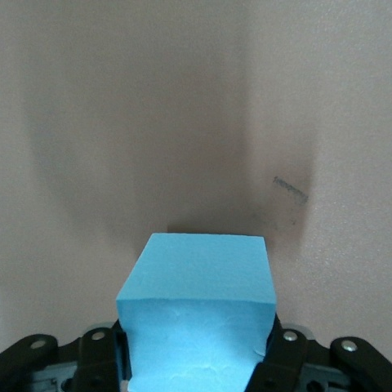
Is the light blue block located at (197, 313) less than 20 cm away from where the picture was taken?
Yes.

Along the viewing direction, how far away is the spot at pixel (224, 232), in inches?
6.6 in.

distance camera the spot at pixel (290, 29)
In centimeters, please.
13.6 cm.

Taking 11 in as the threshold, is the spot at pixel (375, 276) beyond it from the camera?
No.

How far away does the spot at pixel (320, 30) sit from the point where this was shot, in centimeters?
13.4 cm.

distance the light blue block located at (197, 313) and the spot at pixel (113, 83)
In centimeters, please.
11.4 cm.

